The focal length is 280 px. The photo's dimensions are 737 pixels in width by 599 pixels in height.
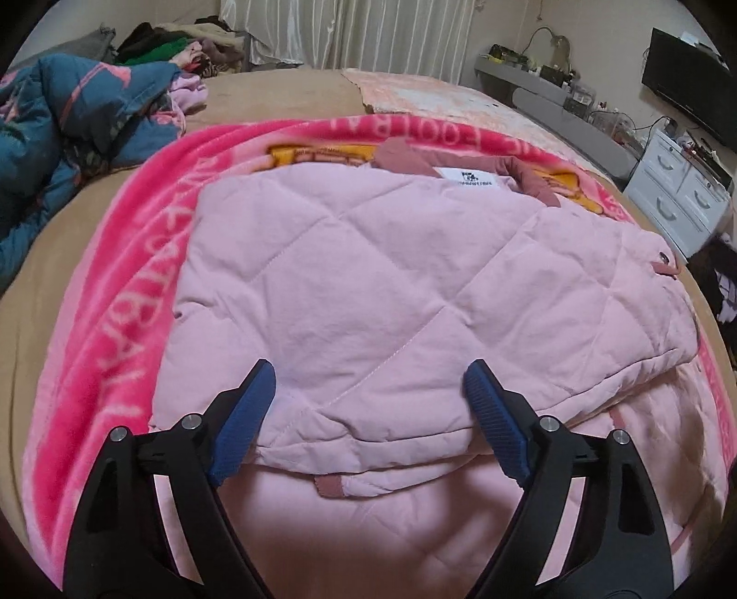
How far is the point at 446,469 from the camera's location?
0.338 ft

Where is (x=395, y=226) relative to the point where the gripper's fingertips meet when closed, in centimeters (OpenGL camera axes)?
(1.5, 7.0, -1.5)

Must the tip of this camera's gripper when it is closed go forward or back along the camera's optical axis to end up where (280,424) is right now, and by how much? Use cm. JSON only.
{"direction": "back", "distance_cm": 3.4}

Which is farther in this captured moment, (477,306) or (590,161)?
(590,161)

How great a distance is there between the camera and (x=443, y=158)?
33.3cm

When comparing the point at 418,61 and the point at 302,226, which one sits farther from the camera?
the point at 418,61

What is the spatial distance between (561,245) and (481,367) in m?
0.112

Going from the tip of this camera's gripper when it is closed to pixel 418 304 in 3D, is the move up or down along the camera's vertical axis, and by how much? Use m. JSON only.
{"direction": "up", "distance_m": 0.030}

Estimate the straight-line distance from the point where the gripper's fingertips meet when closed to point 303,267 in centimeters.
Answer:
5.6

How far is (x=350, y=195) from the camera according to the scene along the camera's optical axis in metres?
0.159

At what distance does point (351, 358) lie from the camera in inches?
4.46

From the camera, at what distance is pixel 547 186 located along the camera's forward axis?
302 mm

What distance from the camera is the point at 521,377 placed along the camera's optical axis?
10.8 cm

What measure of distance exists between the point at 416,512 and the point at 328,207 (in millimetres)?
164

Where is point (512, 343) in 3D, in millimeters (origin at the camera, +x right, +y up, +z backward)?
(67, -23, -117)

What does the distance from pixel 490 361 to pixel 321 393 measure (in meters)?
0.073

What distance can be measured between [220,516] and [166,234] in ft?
0.867

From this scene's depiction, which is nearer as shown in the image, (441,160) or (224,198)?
(224,198)

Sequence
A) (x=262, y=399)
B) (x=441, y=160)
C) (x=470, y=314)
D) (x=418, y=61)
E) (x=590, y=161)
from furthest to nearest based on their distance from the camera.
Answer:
(x=418, y=61) > (x=590, y=161) > (x=441, y=160) > (x=470, y=314) > (x=262, y=399)

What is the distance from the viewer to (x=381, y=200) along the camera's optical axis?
0.157 metres

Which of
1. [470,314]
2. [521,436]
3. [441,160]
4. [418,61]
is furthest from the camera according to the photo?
[418,61]

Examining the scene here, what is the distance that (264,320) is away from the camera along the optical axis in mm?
121

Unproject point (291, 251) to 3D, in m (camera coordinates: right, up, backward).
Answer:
(-0.038, 0.021, -0.137)

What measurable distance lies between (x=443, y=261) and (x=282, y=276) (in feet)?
0.258

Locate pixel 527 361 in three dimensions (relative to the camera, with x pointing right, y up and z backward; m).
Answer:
(0.073, -0.031, -0.112)

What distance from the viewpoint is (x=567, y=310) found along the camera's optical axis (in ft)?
0.399
